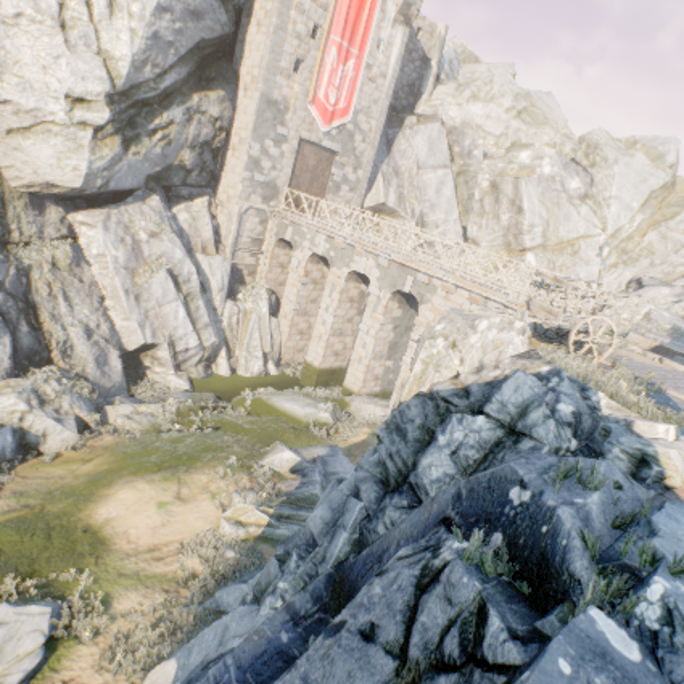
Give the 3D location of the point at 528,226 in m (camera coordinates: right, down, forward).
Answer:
(13.18, -8.13, 35.57)

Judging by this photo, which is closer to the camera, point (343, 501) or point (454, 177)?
point (343, 501)

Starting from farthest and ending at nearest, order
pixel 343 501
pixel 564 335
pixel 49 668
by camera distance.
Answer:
pixel 564 335, pixel 49 668, pixel 343 501

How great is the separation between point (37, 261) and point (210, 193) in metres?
10.3

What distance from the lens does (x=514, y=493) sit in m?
5.32

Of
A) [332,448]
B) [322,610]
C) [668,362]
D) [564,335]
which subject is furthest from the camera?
[332,448]

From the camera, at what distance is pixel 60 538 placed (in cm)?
1349

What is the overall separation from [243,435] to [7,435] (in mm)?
7321

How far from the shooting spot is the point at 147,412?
19.6m

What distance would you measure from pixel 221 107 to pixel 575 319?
21456 mm

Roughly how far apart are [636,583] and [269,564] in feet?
23.9

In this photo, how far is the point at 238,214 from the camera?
27.5 m

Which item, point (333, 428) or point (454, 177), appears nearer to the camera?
point (333, 428)

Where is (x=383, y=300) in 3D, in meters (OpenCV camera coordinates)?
(1.99, -1.93, 23.69)

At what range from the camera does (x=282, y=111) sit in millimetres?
27091

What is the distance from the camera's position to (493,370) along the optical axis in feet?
30.3

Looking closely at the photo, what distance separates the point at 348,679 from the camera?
12.4 feet

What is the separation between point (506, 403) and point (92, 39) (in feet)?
69.6

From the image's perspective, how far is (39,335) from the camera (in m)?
19.8

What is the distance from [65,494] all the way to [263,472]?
5590mm

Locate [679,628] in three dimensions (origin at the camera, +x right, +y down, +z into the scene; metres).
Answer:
(2.05, 1.73, 3.00)

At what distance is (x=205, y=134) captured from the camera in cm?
2618

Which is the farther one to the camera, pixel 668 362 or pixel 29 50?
pixel 29 50
